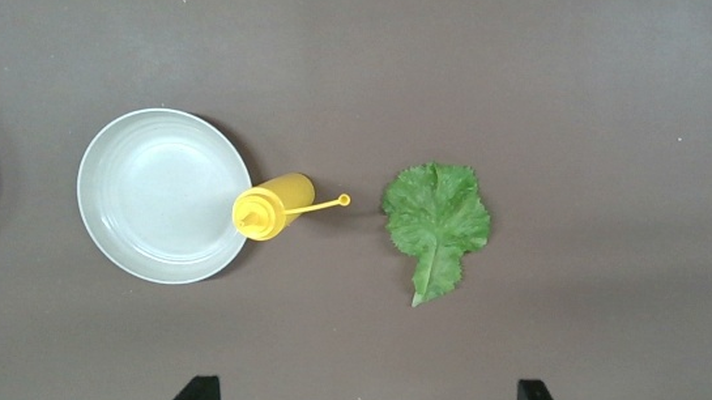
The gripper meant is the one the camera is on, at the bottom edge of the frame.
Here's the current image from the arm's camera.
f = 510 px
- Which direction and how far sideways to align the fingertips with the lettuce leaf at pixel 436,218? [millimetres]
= right 48
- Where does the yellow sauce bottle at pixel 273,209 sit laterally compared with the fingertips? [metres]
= left 0.100
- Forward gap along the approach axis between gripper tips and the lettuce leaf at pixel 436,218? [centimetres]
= 40.9
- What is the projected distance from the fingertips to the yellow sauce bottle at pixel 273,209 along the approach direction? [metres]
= 0.272
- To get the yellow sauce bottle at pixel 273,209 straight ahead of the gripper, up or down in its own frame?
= up
